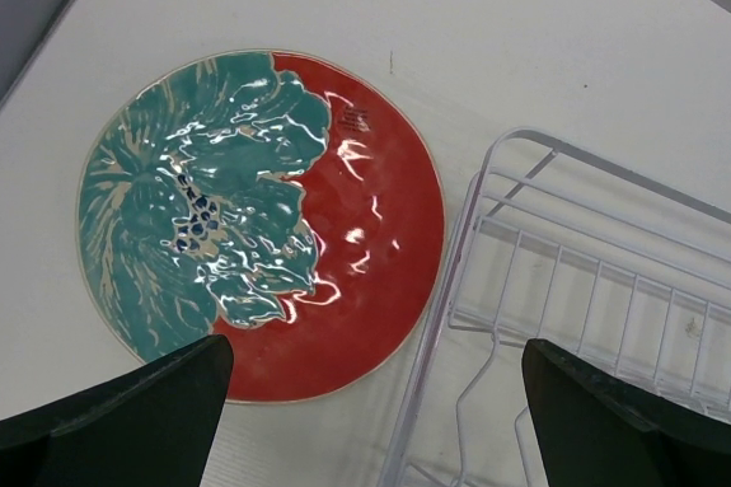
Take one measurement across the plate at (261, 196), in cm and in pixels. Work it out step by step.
Actual span ≈ 21.1 cm
Opposite edges: (93, 148), (428, 297)
Apparent span = √((428 − 93)² + (297 − 148)²) = 367 px
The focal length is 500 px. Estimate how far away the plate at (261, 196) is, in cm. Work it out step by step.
Depth = focal length × actual span ÷ apparent span = 500 × 21.1 ÷ 367 = 28.7 cm
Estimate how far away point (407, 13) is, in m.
0.347
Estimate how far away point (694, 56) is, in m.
0.388
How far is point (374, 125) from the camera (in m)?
0.313
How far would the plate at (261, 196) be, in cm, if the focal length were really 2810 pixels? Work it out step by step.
Depth = focal length × actual span ÷ apparent span = 2810 × 21.1 ÷ 367 = 161.6 cm
